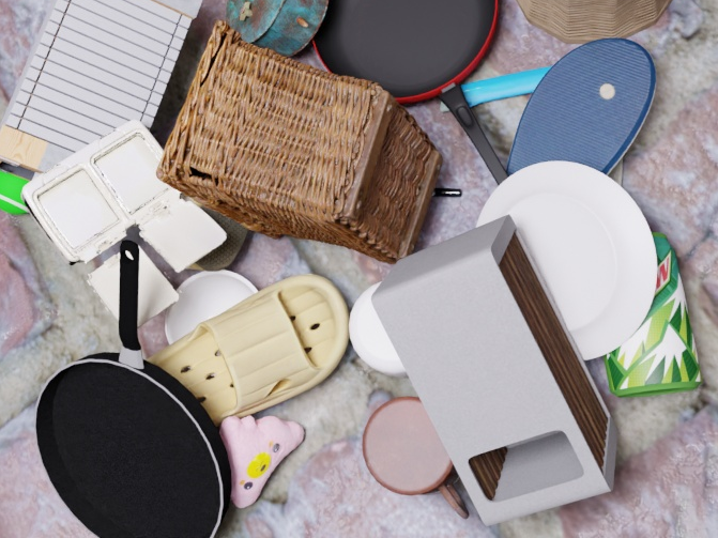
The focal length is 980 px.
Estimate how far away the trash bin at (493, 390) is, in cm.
87.5
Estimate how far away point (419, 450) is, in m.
0.88
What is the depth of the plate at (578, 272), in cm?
92.4
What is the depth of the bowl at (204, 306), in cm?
104.9
